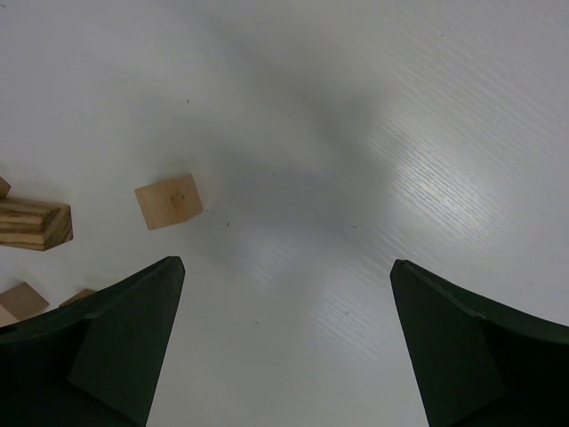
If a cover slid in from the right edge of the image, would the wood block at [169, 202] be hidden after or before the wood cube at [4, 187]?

Before

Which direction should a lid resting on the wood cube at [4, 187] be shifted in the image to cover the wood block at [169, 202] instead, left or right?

Right

